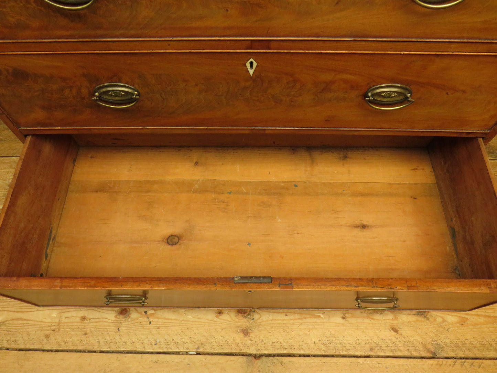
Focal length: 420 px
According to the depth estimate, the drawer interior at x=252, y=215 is 98 centimetres from the camera.
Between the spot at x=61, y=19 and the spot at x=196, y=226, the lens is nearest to the spot at x=61, y=19.
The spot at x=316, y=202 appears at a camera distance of 100 centimetres.
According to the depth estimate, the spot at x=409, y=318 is 99 centimetres from the camera.
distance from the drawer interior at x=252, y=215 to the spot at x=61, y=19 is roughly 55 centimetres
